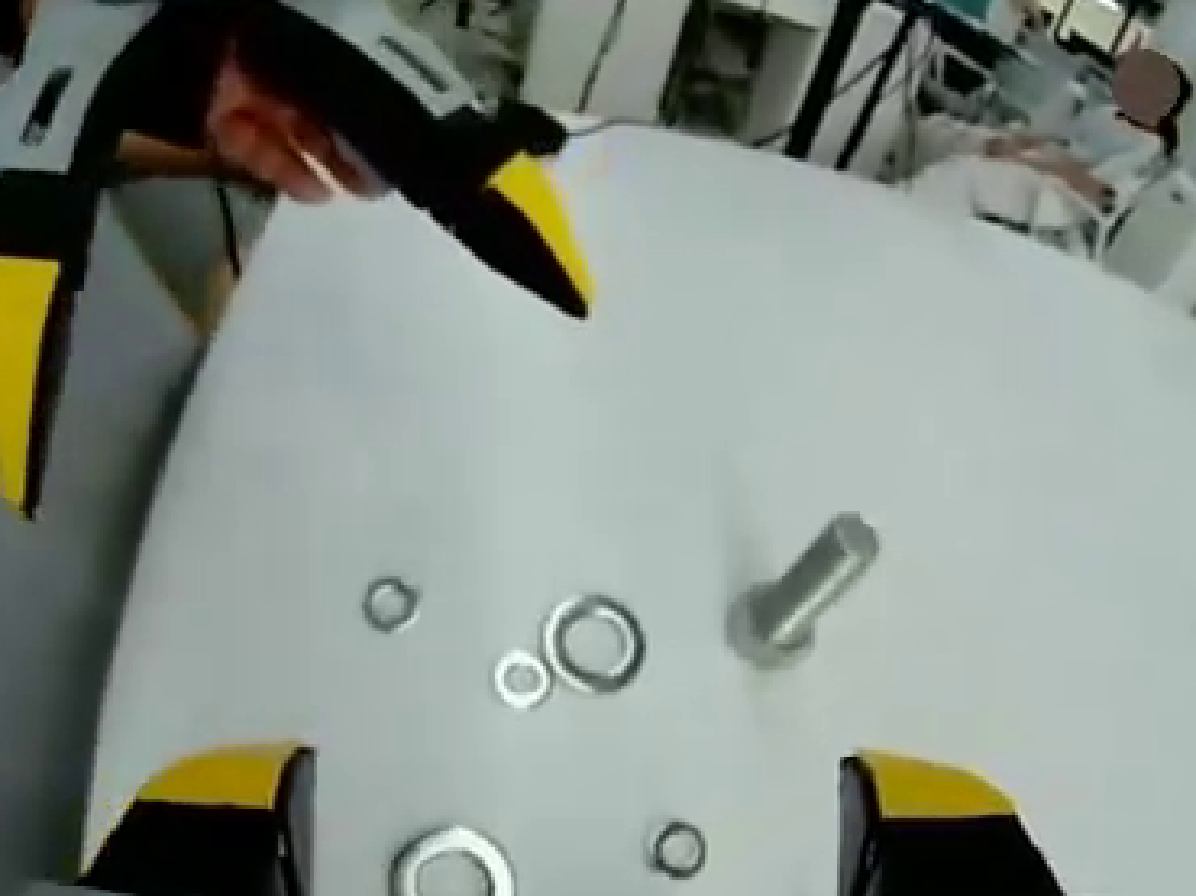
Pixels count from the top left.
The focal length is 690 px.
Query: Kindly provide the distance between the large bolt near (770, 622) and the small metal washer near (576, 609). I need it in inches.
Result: It comes to 2.6 inches.
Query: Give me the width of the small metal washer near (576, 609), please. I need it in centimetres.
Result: That'd be about 3.6 centimetres.
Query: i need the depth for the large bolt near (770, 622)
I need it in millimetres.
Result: Somewhere near 219 millimetres.
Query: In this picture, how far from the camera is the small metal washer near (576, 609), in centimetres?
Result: The depth is 23.3 centimetres.
